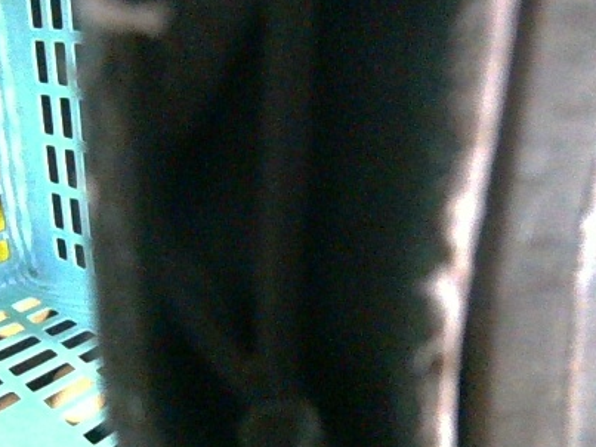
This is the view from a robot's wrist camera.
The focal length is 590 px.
**Question:** does the surface at (3, 209) exceed 64 centimeters in distance from the camera
(yes/no)
**Answer:** No.

**Question:** does the surface at (6, 28) exceed 20 centimeters in distance from the camera
(yes/no)
**Answer:** Yes.

**Question:** does the surface at (15, 363) exceed 69 centimeters in distance from the camera
(yes/no)
**Answer:** No.

**Question:** does the surface at (43, 258) exceed 60 centimeters in distance from the camera
(yes/no)
**Answer:** No.

**Question:** does the surface at (11, 24) exceed 20 centimeters in distance from the camera
(yes/no)
**Answer:** Yes.

